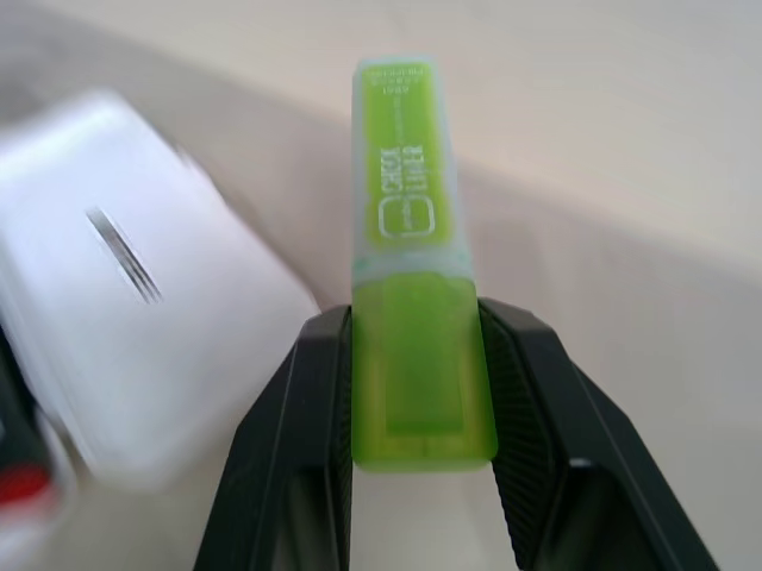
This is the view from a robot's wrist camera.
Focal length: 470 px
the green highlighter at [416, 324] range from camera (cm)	8.5
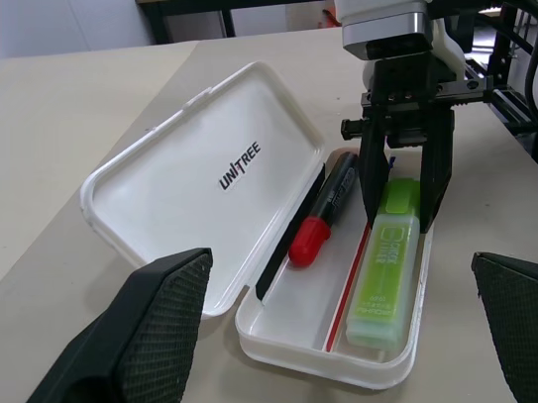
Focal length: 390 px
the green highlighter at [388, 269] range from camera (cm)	19.8
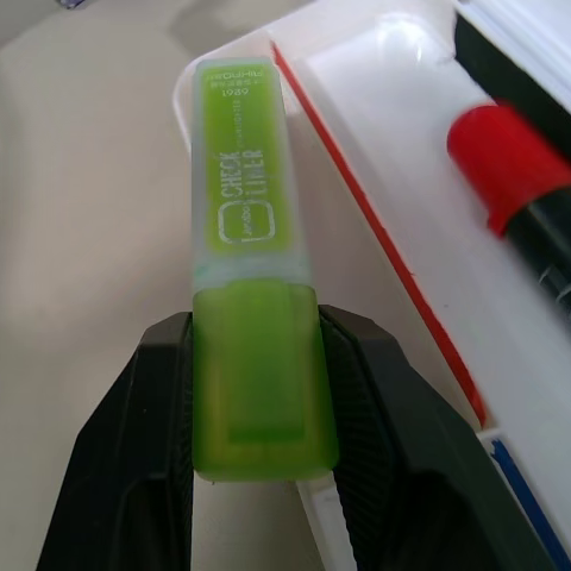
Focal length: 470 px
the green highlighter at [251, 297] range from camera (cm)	8.9
